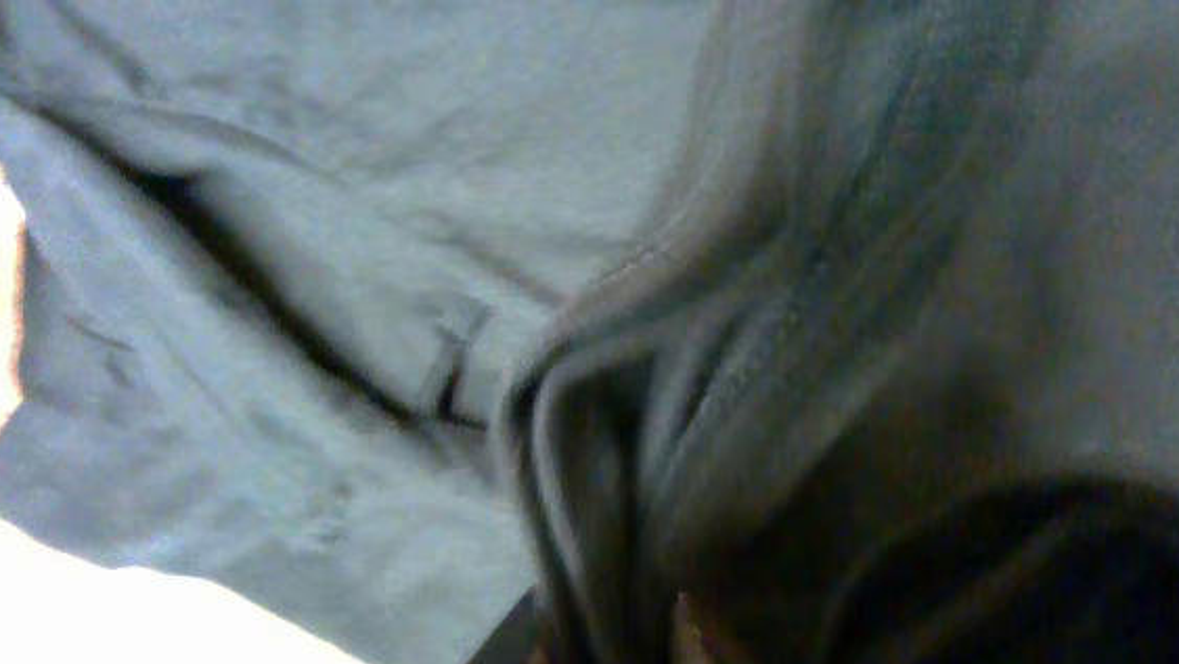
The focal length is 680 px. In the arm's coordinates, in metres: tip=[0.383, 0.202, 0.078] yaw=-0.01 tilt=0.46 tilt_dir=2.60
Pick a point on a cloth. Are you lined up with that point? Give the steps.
Cloth: at (329, 181)
Spot straight below the gripper: (612, 623)
Offset right in the image ≈ -0.134 m
Offset up in the image ≈ 0.069 m
Image right, in the arm's axes = (cos(yaw), sin(yaw)) = (cos(-0.01), sin(-0.01)) = (1.000, -0.010)
Image up, in the arm's axes = (-sin(yaw), cos(yaw)) = (0.010, 1.000)
Move = offset right × image right + offset up × image up = -0.134 × (1.000, -0.010) + 0.069 × (0.010, 1.000) = (-0.133, 0.070) m
New position = tip + move = (0.383, 0.202) + (-0.133, 0.070) = (0.250, 0.272) m
Length of the move = √((-0.133)² + 0.070²) = 0.150 m
Lined up (within 0.02 m)? 0.150 ≥ 0.02, so no
